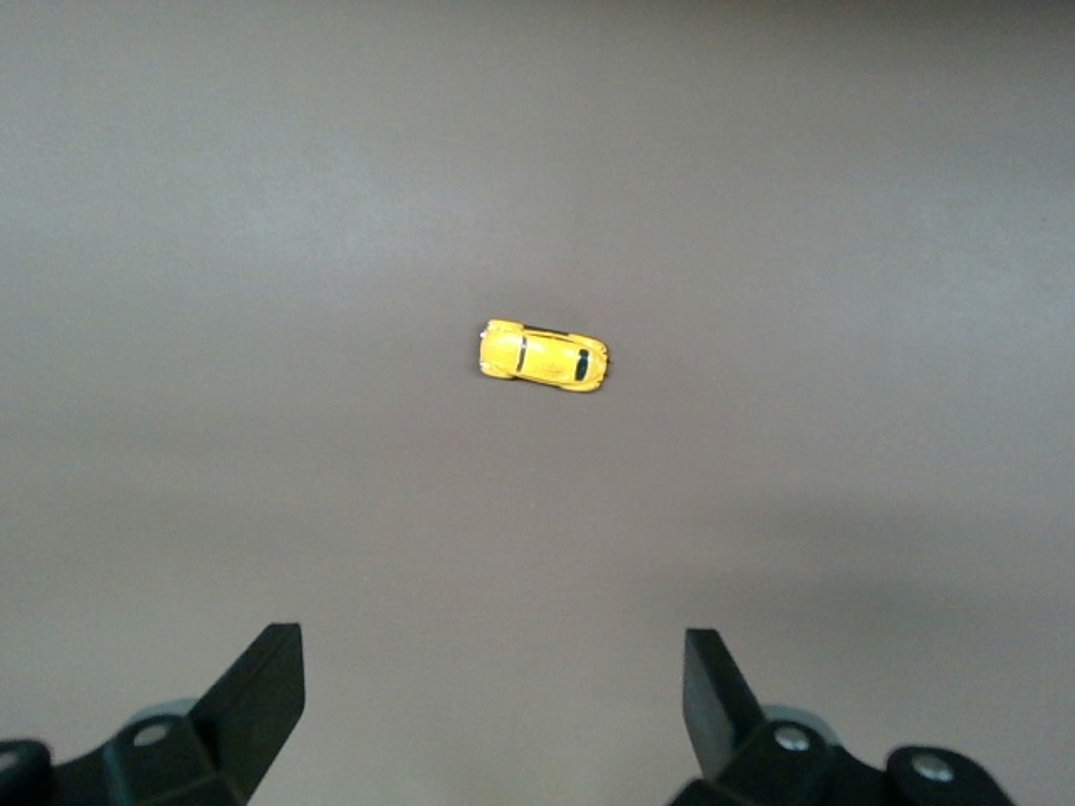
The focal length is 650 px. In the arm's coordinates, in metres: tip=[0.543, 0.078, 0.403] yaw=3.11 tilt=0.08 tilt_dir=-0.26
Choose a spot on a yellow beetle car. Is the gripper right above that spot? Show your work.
Yellow beetle car: at (561, 360)
Spot straight below the gripper: (563, 428)
Error right in the picture ≈ 0.001 m
Error up in the picture ≈ 0.060 m
Picture right, in the arm's axes = (cos(yaw), sin(yaw)) = (cos(3.11), sin(3.11)) = (-1.000, 0.032)
Picture up, in the arm's axes = (-sin(yaw), cos(yaw)) = (-0.032, -1.000)
Move = error right * picture right + error up * picture up = 0.001 * (-1.000, 0.032) + 0.060 * (-0.032, -1.000) = (-0.003, -0.060) m
New position = tip + move = (0.543, 0.078) + (-0.003, -0.060) = (0.540, 0.018) m
Length of the move = sqrt((-0.003)^2 + (-0.060)^2) = 0.060 m
Lined up (within 0.02 m)? 0.060 >= 0.02, so no
